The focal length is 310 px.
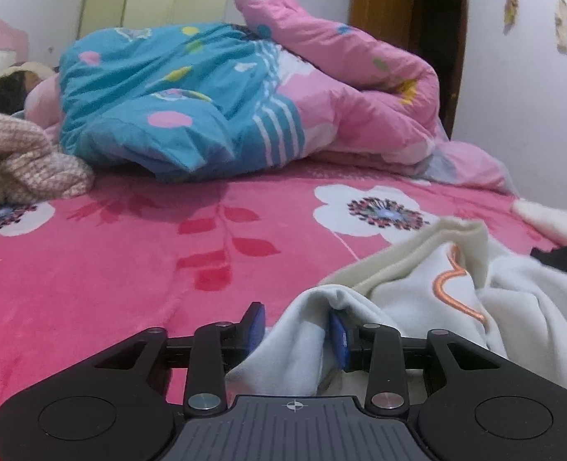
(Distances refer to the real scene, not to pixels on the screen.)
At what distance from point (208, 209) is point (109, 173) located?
9.37 inches

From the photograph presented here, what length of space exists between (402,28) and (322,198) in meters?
2.528

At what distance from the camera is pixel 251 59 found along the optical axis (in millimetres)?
666

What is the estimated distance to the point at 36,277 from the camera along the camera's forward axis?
0.207 m

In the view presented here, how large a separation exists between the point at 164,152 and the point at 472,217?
0.529 m

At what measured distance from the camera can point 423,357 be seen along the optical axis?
0.084m

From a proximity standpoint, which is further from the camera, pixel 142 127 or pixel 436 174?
pixel 436 174

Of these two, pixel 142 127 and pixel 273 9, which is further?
pixel 273 9

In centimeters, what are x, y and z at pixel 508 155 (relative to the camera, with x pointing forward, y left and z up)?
(139.9, -128.9, 44.5)

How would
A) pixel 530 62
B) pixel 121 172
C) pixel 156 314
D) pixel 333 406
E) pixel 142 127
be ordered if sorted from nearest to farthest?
pixel 333 406, pixel 156 314, pixel 142 127, pixel 121 172, pixel 530 62

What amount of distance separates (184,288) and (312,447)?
20.4 centimetres

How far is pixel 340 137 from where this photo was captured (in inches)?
23.39

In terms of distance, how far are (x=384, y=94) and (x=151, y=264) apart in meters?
0.760

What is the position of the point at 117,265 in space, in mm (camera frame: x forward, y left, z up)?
(250, 150, -31)

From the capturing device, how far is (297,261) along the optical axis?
0.304 metres

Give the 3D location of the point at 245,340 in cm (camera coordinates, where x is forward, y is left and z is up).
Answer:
(9.6, 1.3, -3.6)

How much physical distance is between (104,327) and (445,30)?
8.770 feet

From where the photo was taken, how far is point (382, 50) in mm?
723

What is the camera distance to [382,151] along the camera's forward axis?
24.77 inches

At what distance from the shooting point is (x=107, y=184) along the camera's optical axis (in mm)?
445

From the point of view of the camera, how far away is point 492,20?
1.302 m

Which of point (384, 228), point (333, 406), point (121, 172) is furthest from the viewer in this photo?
point (121, 172)

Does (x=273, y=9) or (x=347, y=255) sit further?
(x=273, y=9)
